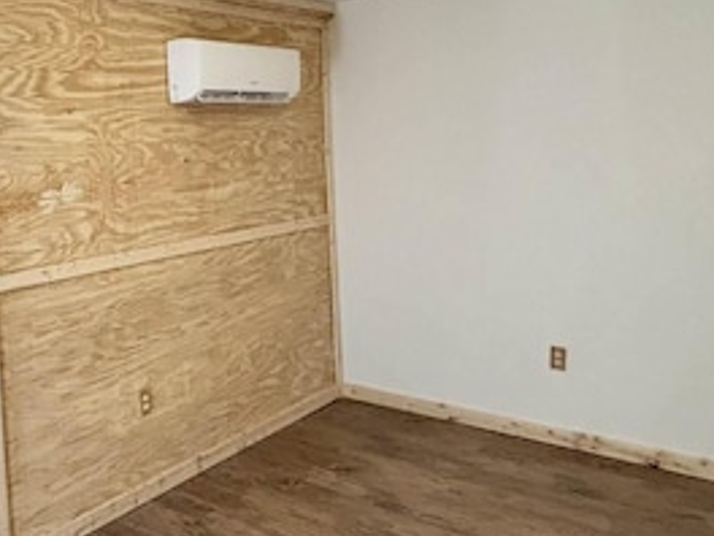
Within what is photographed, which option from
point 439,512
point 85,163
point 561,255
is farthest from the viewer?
point 561,255

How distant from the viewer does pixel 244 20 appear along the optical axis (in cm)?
351

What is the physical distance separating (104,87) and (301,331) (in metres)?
1.94

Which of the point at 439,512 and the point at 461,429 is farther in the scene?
the point at 461,429

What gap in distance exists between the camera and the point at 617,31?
345cm

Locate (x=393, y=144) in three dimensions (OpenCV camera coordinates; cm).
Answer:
(15, -72, 409)

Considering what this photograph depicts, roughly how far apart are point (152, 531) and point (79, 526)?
0.99 feet

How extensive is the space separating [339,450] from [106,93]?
2.13 m

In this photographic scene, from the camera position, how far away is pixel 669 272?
3.55 m

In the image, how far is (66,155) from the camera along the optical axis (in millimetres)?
2571

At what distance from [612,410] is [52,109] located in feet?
9.68

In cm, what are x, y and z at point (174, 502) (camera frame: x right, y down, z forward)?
(-85, 104, 309)

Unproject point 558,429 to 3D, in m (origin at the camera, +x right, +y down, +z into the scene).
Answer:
(0.91, 0.77, 3.90)

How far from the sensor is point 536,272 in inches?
151

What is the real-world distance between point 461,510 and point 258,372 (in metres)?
1.19

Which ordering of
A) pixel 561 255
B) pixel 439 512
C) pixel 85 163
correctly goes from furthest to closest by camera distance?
pixel 561 255, pixel 439 512, pixel 85 163

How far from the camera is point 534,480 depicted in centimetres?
350

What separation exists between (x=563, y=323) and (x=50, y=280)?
251 cm

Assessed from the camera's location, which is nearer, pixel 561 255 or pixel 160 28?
pixel 160 28

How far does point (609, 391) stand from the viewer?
376cm

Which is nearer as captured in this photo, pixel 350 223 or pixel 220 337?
pixel 220 337

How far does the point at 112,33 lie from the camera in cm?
272

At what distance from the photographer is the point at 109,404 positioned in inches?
113
